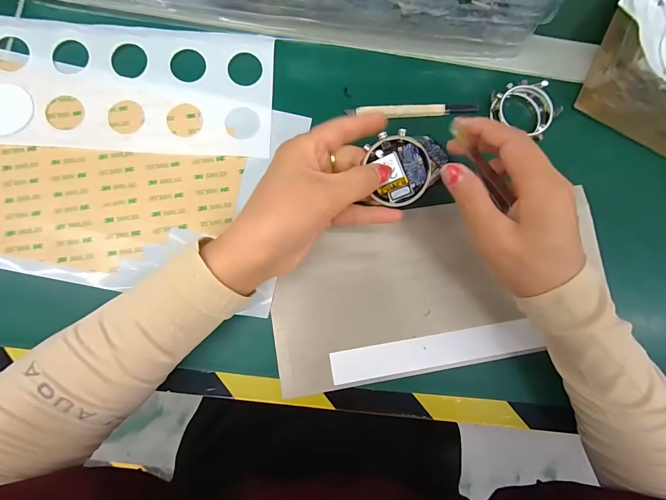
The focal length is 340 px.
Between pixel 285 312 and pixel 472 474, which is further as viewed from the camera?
pixel 472 474

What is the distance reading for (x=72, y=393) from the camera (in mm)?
193

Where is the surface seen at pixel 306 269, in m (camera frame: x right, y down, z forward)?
(-0.021, 0.015, 0.270)

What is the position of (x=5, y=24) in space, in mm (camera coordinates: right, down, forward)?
(-264, -182, 272)

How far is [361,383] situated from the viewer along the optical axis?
258mm

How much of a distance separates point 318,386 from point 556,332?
16.4 centimetres

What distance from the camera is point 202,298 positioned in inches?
7.79

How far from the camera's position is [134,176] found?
0.269 metres

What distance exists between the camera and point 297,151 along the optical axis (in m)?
0.206

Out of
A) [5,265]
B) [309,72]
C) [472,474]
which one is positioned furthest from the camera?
[472,474]

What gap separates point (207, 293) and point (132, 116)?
18.0 centimetres

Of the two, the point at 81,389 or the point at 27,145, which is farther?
the point at 27,145

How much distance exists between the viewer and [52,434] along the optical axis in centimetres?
19.1

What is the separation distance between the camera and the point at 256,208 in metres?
0.198

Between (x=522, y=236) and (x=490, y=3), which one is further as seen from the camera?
(x=490, y=3)

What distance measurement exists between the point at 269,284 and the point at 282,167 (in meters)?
0.096

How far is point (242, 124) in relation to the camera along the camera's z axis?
28.0cm

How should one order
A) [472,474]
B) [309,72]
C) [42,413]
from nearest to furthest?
[42,413]
[309,72]
[472,474]

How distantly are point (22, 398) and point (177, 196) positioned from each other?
0.513 feet

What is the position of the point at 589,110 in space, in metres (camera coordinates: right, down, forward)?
(0.223, -0.121, 0.293)

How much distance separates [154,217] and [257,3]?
0.200 m

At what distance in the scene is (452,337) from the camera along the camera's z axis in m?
0.267

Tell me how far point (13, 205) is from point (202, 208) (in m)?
0.142
